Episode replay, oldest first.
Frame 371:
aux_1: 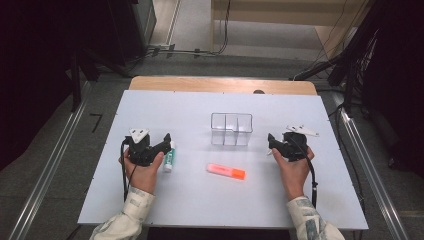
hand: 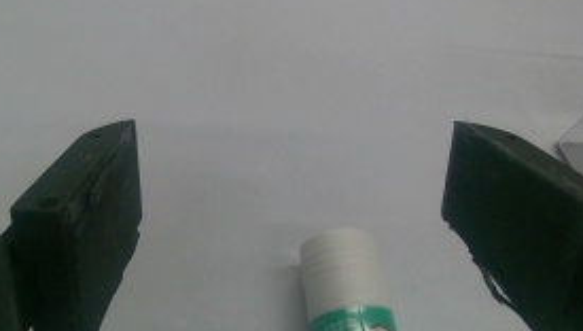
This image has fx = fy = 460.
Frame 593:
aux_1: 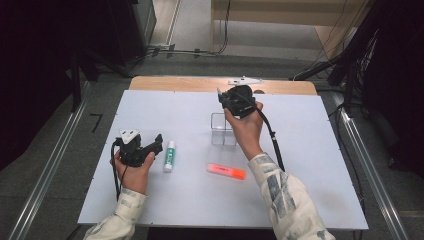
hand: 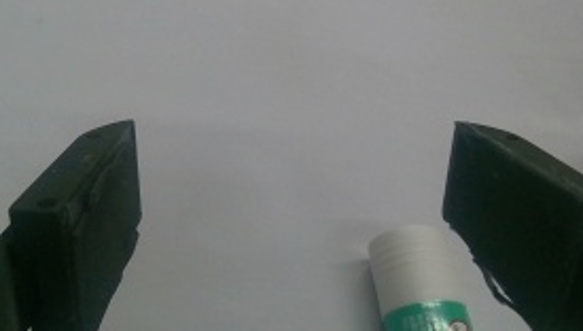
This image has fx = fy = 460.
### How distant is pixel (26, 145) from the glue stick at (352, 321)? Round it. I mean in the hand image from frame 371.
14 cm

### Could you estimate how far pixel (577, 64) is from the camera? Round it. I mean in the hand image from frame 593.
30 cm

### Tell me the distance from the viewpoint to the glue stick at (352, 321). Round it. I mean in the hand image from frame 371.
14 cm

